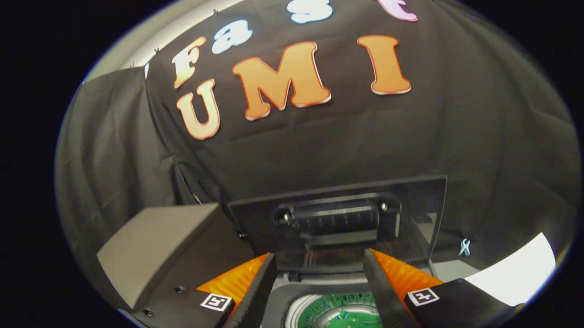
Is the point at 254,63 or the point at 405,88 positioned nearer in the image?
the point at 405,88

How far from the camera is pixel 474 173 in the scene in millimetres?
503

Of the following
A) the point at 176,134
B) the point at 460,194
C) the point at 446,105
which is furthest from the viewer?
the point at 176,134

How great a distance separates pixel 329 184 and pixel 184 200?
967mm

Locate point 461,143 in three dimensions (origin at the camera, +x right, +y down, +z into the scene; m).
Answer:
(0.678, -0.129, 0.500)

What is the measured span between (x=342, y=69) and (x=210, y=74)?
2.079 ft

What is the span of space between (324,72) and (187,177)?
107.1 cm

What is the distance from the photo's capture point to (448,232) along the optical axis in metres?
0.665

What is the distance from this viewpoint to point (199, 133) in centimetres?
93.1

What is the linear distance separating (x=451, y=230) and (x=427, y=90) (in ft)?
2.798

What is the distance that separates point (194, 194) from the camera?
1125 mm

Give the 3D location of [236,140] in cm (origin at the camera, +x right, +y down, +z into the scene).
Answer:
(-27.0, -13.3, 86.0)

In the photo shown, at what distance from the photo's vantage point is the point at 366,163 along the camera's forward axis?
682 millimetres

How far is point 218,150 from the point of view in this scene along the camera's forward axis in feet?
3.077

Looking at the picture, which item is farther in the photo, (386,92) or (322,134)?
(322,134)

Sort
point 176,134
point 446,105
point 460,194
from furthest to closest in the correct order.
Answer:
point 176,134
point 460,194
point 446,105

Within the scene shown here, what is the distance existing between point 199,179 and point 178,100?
0.614 metres

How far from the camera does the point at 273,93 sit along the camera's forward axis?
2.265ft

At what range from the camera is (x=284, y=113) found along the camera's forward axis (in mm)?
715

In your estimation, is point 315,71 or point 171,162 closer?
point 315,71

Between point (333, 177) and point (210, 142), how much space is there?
26.90 inches

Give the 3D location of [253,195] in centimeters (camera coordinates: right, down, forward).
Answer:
(-22.0, 19.7, 99.9)

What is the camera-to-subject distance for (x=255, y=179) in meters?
0.930
